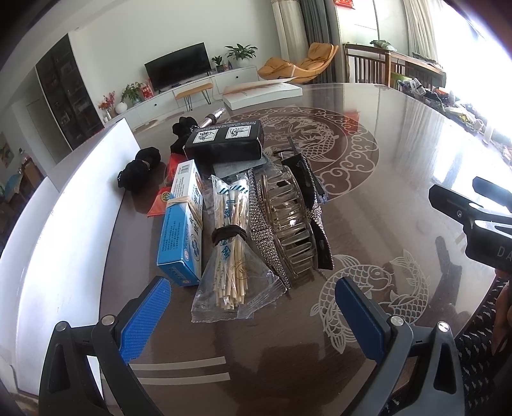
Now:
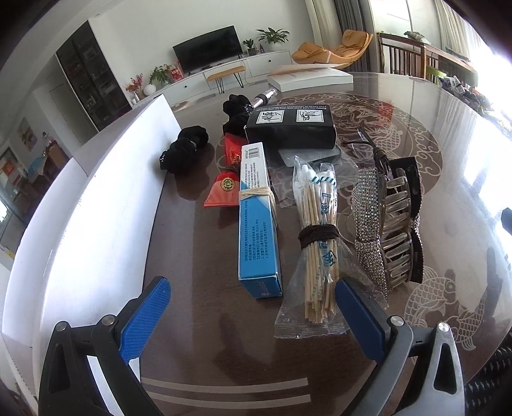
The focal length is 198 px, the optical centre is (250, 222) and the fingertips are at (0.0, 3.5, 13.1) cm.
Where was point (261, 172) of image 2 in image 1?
[186, 185]
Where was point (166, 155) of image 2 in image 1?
[122, 174]
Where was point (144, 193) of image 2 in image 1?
[103, 209]
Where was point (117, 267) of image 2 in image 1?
[79, 276]
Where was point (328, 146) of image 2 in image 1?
[256, 157]
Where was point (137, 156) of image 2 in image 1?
[99, 176]
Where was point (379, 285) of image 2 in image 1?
[277, 270]
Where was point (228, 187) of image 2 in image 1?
[166, 199]
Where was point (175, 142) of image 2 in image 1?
[130, 163]
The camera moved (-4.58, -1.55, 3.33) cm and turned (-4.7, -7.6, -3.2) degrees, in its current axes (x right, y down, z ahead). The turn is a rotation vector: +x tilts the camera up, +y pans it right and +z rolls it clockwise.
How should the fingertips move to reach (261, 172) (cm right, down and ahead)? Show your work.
In image 1: (186, 185)
Lens distortion: too large to triangulate
Depth ≈ 16.0 cm
Right of the camera = (x − centre x) × depth / focal length = (261 − 250) × 16.0 / 198 = 0.9 cm
Down from the camera = (y − centre y) × depth / focal length = (172 − 222) × 16.0 / 198 = -4.0 cm
Offset = (right, down, depth) − fingertips = (0.9, -4.0, 16.0) − (0.0, 3.5, 13.1) = (0.9, -7.5, 2.9) cm
Between the fingers? no
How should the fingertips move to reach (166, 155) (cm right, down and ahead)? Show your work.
In image 1: (122, 174)
Lens distortion: too large to triangulate
Depth ≈ 23.2 cm
Right of the camera ≈ -11.1 cm
Down from the camera ≈ -8.8 cm
Offset = (right, down, depth) − fingertips = (-11.1, -8.8, 23.2) − (0.0, 3.5, 13.1) = (-11.1, -12.3, 10.1) cm
Between the fingers? no
